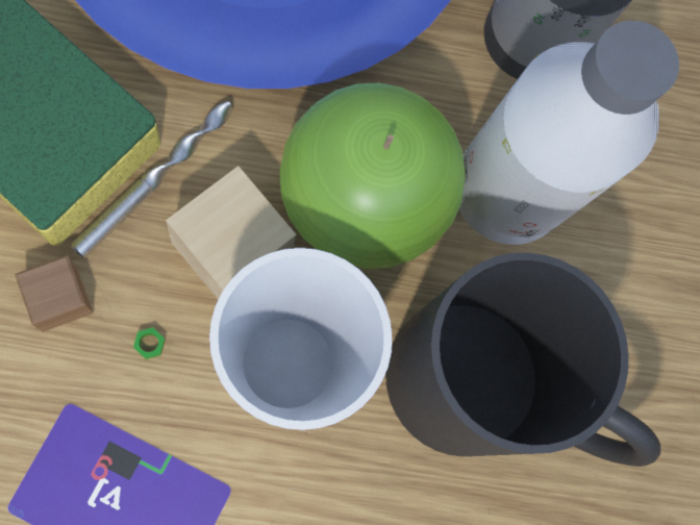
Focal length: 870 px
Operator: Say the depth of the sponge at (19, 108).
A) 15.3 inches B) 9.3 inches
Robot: A)
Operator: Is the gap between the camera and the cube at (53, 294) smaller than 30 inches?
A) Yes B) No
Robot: A)
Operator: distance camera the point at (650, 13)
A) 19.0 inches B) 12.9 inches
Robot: A)
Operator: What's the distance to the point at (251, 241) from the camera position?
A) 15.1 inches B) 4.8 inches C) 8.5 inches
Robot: A)
